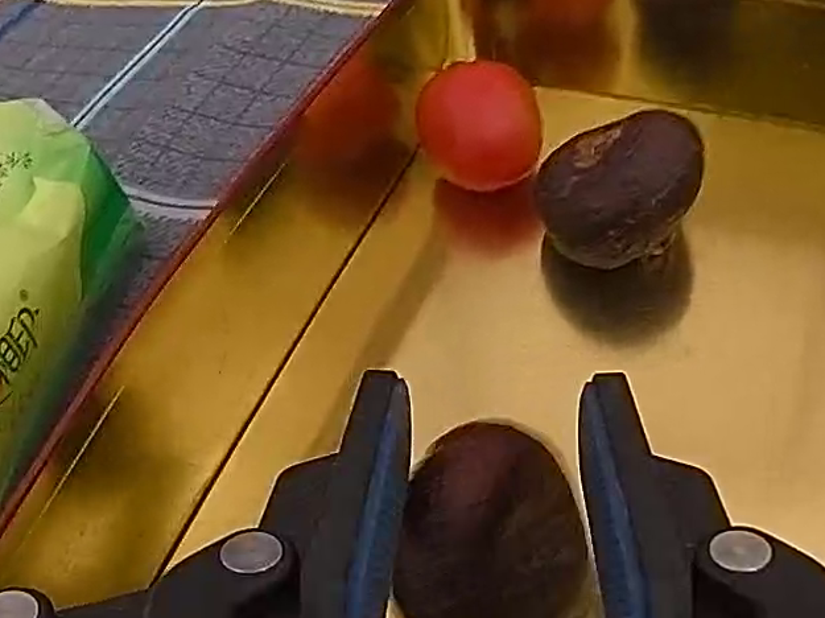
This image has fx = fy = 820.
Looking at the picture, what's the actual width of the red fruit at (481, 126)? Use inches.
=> 1.3in
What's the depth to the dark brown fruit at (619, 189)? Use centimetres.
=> 17.8cm
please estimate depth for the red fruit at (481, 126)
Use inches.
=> 7.9in
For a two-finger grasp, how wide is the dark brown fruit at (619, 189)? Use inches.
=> 1.6in
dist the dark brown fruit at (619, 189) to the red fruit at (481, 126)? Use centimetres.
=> 4.1cm
